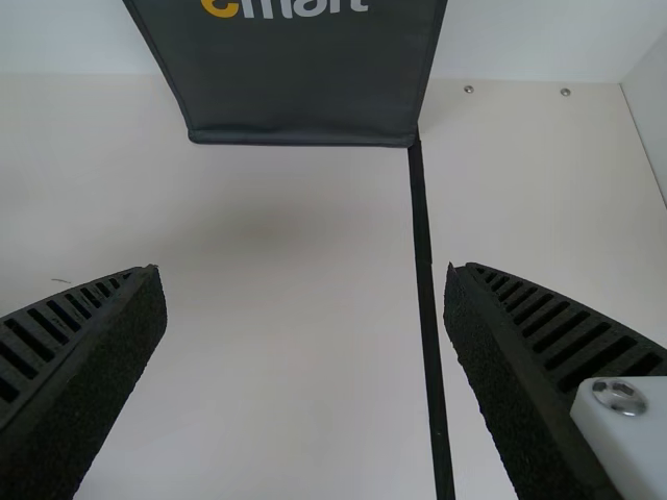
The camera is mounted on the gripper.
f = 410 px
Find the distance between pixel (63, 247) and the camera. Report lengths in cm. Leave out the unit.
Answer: 46.3
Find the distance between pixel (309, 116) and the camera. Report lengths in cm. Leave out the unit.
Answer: 49.3
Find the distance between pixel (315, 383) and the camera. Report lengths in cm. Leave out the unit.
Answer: 40.9
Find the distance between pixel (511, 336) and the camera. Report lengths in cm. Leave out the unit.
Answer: 8.2
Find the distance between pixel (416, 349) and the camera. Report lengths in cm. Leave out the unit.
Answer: 42.6
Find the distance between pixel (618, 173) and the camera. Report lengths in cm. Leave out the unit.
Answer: 52.5
